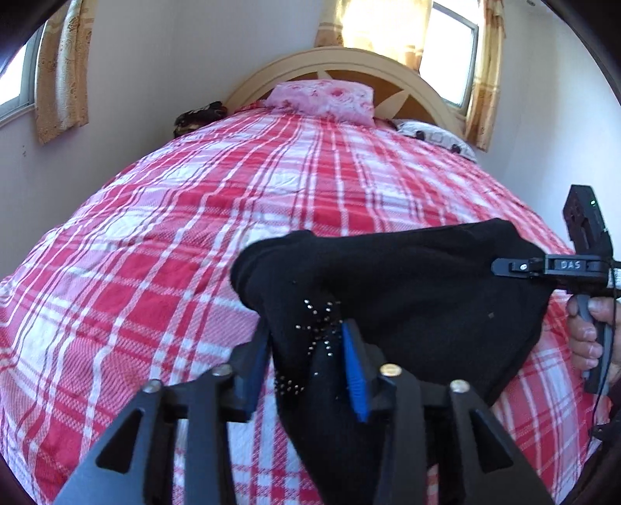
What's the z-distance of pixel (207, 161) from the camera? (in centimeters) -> About 36.1cm.
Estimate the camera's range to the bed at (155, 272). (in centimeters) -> About 16.5cm.
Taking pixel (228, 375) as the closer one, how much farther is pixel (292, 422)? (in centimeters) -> About 2.2cm.
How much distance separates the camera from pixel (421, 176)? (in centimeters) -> About 47.2cm.
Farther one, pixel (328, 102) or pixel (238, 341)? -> Pixel (328, 102).
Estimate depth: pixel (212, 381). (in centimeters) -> About 6.7cm.
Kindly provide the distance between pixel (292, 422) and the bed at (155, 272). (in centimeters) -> About 15.1cm.
